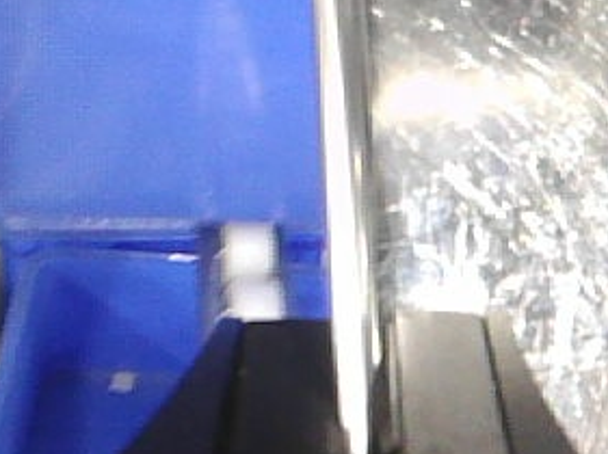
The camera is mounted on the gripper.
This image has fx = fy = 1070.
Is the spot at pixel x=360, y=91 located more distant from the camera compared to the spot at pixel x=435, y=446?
Yes
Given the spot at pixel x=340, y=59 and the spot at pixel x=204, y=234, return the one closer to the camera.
The spot at pixel x=340, y=59
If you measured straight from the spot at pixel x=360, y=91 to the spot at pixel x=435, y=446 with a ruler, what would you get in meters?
Roughly 0.083 m
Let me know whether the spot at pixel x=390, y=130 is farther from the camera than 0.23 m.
No
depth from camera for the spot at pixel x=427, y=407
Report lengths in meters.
Roughly 0.099 m
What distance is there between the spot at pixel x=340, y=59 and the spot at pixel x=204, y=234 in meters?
Roughly 0.421 m
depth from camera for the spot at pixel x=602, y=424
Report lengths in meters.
Roughly 0.165 m
